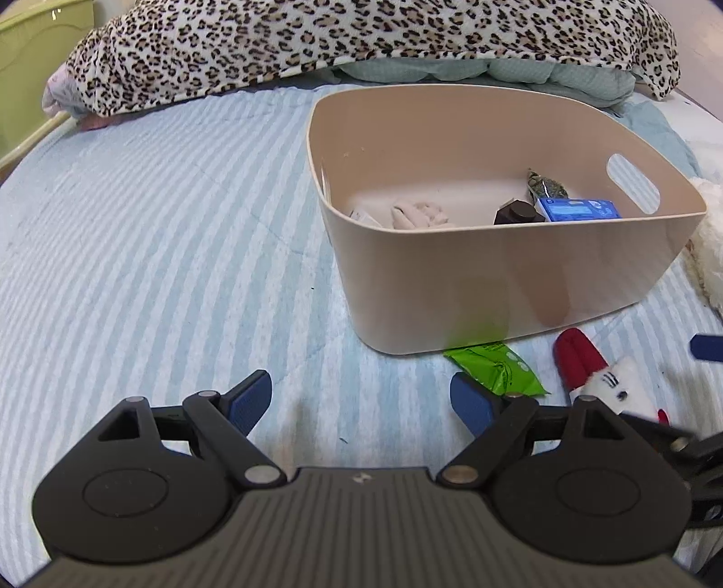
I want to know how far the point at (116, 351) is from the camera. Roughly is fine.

216 millimeters

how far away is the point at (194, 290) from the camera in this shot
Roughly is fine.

252 millimeters

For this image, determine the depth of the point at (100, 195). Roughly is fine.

356 millimeters

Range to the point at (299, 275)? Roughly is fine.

262 millimeters

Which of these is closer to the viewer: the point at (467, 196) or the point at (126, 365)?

the point at (126, 365)

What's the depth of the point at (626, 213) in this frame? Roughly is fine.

254 millimeters

